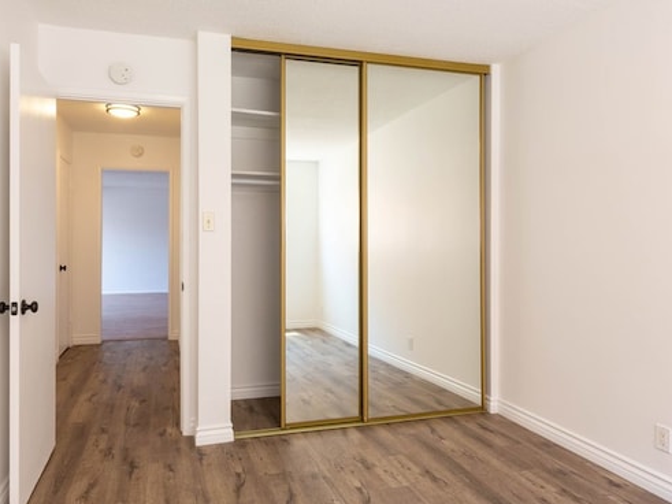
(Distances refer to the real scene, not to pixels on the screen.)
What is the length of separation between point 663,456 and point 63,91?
3654 millimetres

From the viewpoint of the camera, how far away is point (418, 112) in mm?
3421

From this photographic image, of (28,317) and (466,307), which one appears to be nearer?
(28,317)

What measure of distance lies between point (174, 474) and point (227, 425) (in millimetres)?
496

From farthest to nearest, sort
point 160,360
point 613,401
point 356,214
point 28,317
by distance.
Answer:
point 160,360
point 356,214
point 613,401
point 28,317

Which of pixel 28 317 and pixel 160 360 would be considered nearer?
pixel 28 317

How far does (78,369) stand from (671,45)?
16.3 ft

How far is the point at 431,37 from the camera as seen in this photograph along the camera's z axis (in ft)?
9.70

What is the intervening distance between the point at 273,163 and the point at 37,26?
5.22ft

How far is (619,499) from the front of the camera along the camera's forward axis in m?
2.32

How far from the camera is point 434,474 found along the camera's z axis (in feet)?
8.17

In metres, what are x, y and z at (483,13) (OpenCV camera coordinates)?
(0.79, -1.28, 2.64)

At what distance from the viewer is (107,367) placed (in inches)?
179

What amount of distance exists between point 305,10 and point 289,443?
245 centimetres

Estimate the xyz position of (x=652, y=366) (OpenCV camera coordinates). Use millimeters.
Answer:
(1498, 544, 2420)

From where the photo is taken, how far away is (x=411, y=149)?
3.38 metres

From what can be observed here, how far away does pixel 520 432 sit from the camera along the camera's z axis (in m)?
3.11

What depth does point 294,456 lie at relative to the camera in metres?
2.67

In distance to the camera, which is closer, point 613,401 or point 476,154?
point 613,401

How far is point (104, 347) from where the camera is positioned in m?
5.50

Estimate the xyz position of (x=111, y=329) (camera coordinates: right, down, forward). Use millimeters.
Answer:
(-3211, 1105, 6683)

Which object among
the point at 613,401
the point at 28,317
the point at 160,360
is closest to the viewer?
the point at 28,317

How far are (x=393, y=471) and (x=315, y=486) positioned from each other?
43 cm
